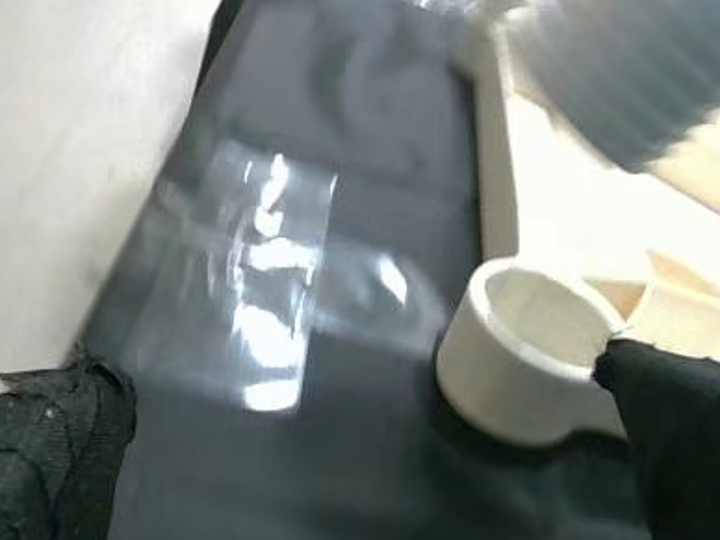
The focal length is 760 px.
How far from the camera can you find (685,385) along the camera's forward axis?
8.9 centimetres

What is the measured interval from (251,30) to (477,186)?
17.1 cm

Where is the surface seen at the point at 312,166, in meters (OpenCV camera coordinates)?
(-0.023, -0.048, 0.348)

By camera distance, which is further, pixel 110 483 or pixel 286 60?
pixel 286 60

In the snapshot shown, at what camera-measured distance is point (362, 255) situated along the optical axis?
30.6 centimetres

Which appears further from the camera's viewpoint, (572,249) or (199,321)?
(572,249)

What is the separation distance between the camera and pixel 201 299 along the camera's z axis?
0.250m

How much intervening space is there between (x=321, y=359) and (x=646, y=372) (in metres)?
0.160

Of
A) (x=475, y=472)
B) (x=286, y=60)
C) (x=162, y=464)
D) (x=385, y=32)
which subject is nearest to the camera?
(x=162, y=464)

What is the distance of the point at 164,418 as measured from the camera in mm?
204

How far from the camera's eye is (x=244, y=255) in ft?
0.913

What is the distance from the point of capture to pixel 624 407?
4.00 inches

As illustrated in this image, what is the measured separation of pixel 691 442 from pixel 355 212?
25.1 centimetres

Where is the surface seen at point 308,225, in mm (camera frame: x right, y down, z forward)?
(-22, -18, 309)

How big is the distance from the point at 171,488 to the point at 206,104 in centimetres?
22.2

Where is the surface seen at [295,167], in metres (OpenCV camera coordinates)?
(-0.031, -0.047, 0.341)

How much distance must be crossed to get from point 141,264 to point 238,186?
2.84 inches

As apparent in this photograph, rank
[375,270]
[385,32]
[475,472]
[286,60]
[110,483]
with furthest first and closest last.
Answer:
[385,32]
[286,60]
[375,270]
[475,472]
[110,483]

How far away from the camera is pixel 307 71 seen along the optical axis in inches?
16.78

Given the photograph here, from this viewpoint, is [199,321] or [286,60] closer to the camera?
[199,321]

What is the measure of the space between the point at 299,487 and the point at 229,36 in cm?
30.3

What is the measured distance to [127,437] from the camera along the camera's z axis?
0.092 metres

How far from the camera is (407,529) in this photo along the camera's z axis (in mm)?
207
